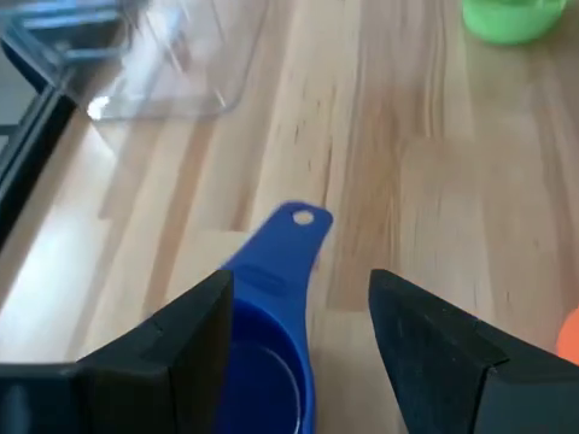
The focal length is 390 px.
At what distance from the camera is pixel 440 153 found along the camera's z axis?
0.809 ft

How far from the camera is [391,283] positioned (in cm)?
9.6

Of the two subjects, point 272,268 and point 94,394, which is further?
point 272,268

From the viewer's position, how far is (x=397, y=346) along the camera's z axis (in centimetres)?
9.0

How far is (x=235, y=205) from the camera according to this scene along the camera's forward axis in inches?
10.04

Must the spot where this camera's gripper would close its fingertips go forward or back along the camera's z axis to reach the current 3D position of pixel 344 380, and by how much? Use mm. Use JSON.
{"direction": "forward", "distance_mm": 80}

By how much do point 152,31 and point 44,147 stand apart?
149 mm

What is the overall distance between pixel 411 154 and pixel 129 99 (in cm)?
21.7

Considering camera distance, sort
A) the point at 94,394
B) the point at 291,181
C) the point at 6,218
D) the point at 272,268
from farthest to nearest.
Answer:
the point at 6,218 > the point at 291,181 > the point at 272,268 > the point at 94,394

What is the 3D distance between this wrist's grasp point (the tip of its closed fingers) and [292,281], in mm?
54

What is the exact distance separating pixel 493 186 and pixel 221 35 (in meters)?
0.27

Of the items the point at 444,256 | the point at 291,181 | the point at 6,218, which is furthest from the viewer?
the point at 6,218

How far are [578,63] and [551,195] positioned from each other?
10.9cm

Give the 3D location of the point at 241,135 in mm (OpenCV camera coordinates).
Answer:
(-35, -60, 287)

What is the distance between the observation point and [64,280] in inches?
9.82

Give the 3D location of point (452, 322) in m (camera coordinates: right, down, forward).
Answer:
(0.031, 0.020, 0.075)

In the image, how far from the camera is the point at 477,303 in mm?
198

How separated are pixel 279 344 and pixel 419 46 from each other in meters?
0.25

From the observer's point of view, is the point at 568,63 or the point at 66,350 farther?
the point at 568,63

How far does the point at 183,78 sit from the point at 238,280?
195mm

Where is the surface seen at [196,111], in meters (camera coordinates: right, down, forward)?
(-0.075, -0.084, 0.308)

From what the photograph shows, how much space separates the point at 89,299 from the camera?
23.9 centimetres

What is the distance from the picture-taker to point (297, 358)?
15.0cm

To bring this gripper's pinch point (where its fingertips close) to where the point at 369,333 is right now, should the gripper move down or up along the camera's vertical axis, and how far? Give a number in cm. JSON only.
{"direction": "down", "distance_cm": 3.9}

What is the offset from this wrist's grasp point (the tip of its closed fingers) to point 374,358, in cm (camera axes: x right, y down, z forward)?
(3.6, 5.0, 8.3)

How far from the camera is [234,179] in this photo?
0.875 feet
